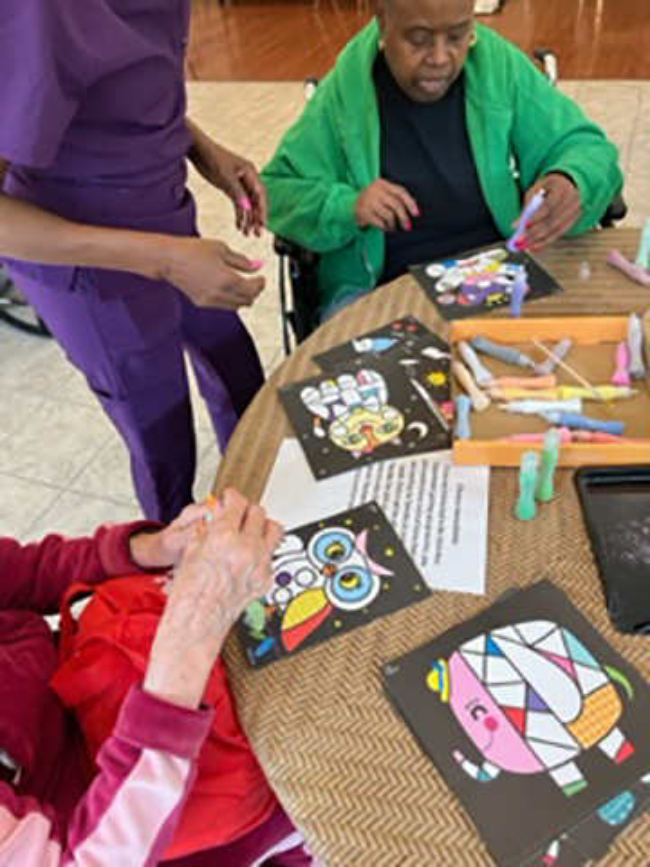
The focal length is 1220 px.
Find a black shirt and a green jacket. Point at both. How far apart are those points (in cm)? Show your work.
Black shirt: at (430, 174), depth ≈ 219.5 cm
Green jacket: at (497, 147), depth ≈ 214.9 cm
Difference across the image ≈ 12.0 cm
Depth difference = 219.5 − 214.9 = 4.6 cm
Total distance = √(difference across the image² + depth difference²) = √(12.0² + 4.6²) = 12.9 cm
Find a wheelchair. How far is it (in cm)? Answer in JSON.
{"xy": [307, 262], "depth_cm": 222.1}
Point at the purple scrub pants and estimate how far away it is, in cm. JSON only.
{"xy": [152, 371], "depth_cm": 195.8}
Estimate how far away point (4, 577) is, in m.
1.653
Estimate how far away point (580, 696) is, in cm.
140.0
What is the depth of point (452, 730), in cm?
139.0
